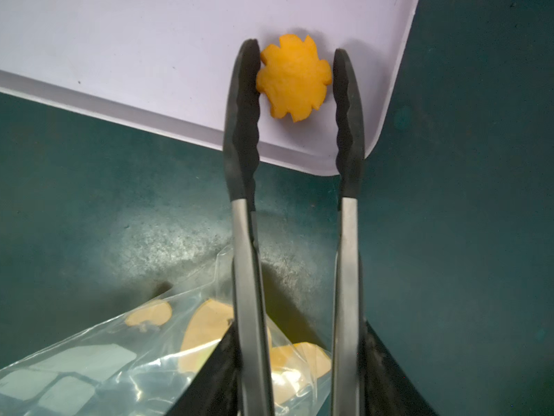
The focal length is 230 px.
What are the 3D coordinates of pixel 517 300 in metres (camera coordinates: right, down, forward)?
(0.194, 0.070, 0.173)

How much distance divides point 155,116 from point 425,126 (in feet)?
0.593

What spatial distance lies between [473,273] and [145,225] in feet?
0.815

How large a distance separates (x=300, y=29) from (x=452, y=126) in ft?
0.388

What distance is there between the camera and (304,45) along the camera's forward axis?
5.13 inches

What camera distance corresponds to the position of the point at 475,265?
16.8 cm

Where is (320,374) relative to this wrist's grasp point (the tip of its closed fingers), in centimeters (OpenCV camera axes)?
(2.7, 7.7, 9.3)

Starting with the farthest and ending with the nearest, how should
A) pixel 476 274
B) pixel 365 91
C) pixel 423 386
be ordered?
pixel 423 386, pixel 476 274, pixel 365 91

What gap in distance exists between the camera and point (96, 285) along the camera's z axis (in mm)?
187

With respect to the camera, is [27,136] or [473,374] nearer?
[27,136]

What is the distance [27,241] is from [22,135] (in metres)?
0.068

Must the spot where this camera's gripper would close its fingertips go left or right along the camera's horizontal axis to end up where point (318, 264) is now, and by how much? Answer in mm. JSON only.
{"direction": "right", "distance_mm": 23}

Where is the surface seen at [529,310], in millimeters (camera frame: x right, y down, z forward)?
(206, 78, 174)

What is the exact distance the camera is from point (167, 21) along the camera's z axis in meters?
0.146

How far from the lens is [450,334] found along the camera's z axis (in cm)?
18.1

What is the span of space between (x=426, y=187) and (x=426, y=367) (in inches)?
5.64

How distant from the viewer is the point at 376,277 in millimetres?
174

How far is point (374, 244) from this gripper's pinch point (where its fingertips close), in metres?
0.100

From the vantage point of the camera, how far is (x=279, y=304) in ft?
0.600

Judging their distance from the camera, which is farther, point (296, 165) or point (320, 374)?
point (320, 374)

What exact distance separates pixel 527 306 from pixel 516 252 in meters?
0.047

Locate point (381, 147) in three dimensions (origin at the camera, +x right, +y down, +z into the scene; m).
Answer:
(0.073, -0.039, 0.155)

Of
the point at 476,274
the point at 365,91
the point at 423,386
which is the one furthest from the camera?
the point at 423,386

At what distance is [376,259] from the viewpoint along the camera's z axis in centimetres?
17.1

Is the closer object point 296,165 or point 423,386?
point 296,165

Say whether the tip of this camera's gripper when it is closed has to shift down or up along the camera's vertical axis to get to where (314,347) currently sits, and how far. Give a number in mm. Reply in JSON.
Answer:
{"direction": "down", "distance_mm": 49}

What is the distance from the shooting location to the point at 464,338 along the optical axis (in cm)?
18.1
